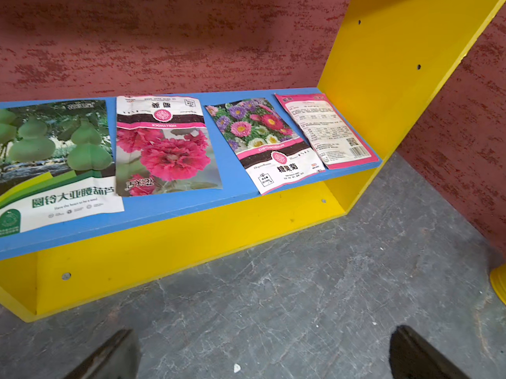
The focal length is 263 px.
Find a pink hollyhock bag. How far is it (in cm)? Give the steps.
Pixel: (162, 149)
Endpoints: (116, 146), (210, 143)
Apparent size = √((210 − 116)² + (146 − 143)²) = 94 px
Physical size ≈ 11.0 cm
Depth = focal length × physical size / apparent size = 263 × 11.0 / 94 = 30.8 cm
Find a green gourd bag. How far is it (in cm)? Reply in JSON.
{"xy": [46, 161], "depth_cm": 27.1}
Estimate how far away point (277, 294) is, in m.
0.40
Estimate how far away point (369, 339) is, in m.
0.39
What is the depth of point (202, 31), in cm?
50.9
